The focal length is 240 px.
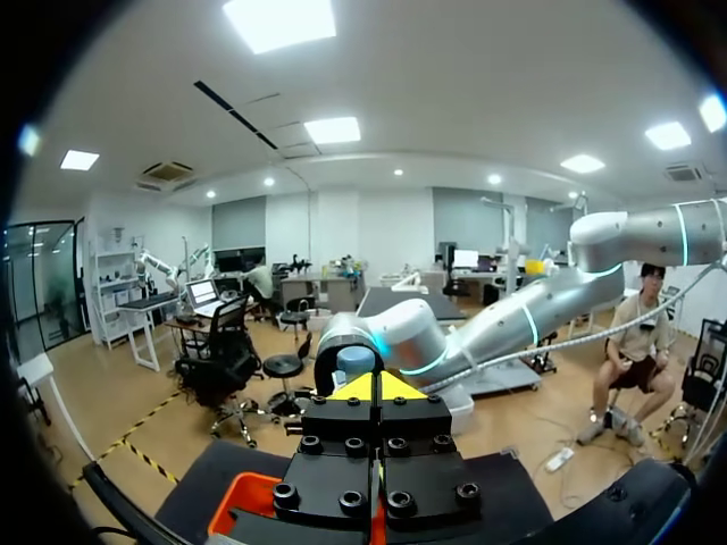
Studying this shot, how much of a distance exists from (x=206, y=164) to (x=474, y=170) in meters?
4.32

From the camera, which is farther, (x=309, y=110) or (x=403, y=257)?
(x=403, y=257)

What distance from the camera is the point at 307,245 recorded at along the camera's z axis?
499.1 centimetres

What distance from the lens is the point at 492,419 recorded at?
1398 mm

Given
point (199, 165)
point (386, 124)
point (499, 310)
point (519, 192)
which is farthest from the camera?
point (519, 192)

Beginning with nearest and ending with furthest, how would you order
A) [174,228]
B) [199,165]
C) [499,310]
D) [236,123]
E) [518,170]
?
1. [499,310]
2. [236,123]
3. [199,165]
4. [518,170]
5. [174,228]

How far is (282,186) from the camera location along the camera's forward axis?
4.33m

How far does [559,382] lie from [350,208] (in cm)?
454.9

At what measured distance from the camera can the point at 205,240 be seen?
15.924 feet

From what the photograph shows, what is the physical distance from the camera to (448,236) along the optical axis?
196.21 inches

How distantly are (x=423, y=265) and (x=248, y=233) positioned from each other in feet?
13.21

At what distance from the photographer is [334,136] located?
2.55 m

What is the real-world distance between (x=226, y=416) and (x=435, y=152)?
396.3cm

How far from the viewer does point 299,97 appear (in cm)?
163.6

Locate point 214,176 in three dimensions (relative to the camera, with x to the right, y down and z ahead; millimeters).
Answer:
(-2681, -1797, 3076)

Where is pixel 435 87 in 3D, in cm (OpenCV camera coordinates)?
(54.2, -174.8, 156.8)

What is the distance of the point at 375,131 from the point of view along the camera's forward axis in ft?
8.30

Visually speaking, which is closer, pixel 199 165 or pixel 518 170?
pixel 199 165

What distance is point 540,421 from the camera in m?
1.23

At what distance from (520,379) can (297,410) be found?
1876 millimetres

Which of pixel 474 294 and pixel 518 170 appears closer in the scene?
pixel 518 170

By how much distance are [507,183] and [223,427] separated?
5.59 meters

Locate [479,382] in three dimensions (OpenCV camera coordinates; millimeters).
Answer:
(885, 826, 1776)
